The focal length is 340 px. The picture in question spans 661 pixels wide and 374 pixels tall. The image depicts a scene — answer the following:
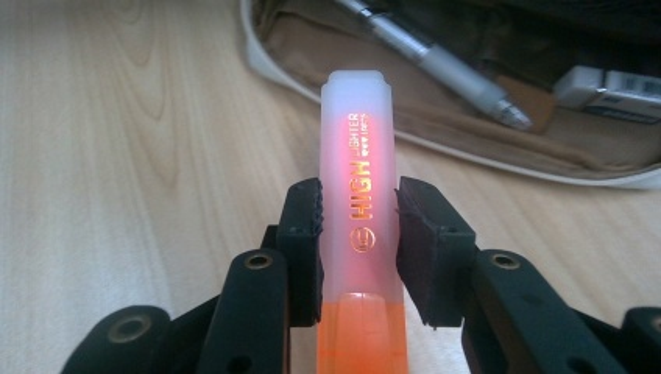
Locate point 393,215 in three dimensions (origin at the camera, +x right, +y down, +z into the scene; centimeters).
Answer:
(1.7, 0.8, 9.0)

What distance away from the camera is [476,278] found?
0.07 meters

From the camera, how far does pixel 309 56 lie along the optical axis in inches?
6.73

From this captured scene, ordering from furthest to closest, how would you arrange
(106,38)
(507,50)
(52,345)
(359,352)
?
(106,38)
(507,50)
(52,345)
(359,352)

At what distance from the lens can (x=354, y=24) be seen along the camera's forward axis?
0.18m

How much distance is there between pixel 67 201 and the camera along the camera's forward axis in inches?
5.74

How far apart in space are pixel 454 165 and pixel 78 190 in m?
0.17

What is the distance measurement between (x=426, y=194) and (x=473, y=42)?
12.1 centimetres

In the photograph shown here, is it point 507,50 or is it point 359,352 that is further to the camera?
point 507,50

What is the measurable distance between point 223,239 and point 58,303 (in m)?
0.07

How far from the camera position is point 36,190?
0.15 m

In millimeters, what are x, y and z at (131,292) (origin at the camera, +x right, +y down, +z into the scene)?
(-76, 40, 129)

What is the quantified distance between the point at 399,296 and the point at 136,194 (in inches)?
4.82

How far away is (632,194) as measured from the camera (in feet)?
0.47

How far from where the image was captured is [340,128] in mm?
100

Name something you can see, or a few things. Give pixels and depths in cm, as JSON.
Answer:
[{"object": "open pencil case", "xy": [499, 148], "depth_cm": 14.5}, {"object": "white eraser", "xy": [616, 84], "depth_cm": 13.8}, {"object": "grey mechanical pencil", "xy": [437, 58], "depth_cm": 15.6}, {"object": "orange highlighter", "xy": [360, 195], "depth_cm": 9.1}]

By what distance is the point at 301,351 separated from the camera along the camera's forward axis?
11.9 centimetres

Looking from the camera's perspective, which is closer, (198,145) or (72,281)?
(72,281)
